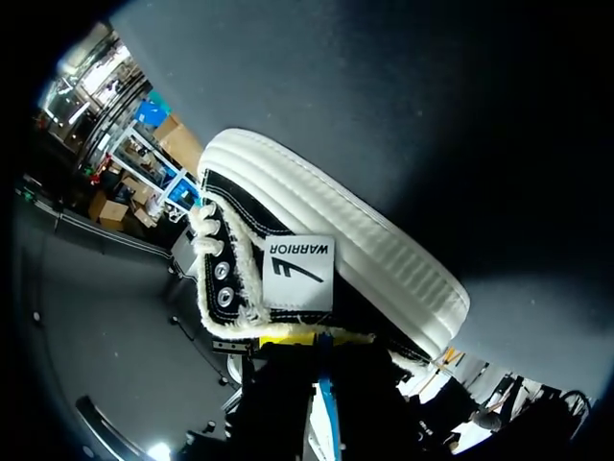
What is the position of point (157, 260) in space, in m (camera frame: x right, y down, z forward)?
(-2.984, 0.292, 2.834)

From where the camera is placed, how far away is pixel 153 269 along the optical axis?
2706 mm

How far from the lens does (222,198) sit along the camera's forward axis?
4.75 inches

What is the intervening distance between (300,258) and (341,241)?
0.82 inches

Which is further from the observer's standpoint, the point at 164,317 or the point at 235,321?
the point at 164,317

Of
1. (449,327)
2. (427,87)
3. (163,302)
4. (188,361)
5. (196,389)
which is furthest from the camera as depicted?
(163,302)

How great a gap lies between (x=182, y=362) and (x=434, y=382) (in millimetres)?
3920

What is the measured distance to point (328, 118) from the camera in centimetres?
6.1

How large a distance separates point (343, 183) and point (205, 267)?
9.7 centimetres

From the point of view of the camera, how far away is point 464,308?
85 mm

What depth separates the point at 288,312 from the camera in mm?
94

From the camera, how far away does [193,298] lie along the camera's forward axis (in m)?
3.152

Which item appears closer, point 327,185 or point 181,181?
point 327,185

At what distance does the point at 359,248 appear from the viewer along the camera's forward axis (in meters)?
0.093

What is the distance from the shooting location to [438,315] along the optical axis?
83 mm

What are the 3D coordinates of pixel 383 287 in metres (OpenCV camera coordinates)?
(0.029, 0.020, 0.088)

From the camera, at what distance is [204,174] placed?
0.133 m

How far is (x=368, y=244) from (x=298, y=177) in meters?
0.051

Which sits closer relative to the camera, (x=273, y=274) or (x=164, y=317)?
(x=273, y=274)

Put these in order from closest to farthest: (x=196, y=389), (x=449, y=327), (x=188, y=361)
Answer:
(x=449, y=327)
(x=196, y=389)
(x=188, y=361)

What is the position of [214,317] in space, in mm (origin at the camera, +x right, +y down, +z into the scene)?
(-58, 40, 95)

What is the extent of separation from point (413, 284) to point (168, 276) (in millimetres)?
4290

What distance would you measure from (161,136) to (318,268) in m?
0.889
